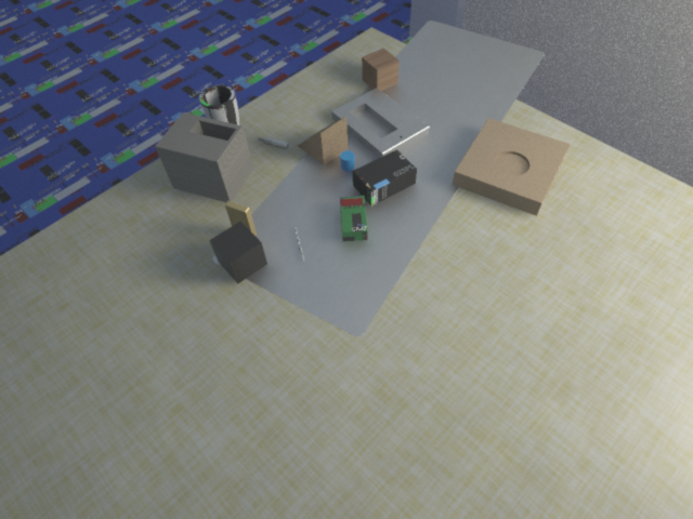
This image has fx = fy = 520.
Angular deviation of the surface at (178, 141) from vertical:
90°
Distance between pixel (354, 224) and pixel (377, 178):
8 cm
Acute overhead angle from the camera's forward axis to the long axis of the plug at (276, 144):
65°
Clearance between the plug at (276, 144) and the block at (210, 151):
5 cm
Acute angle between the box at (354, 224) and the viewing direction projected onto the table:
0°
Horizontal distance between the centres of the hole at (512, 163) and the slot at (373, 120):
21 cm
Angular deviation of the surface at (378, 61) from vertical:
89°
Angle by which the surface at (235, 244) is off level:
0°
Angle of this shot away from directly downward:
36°
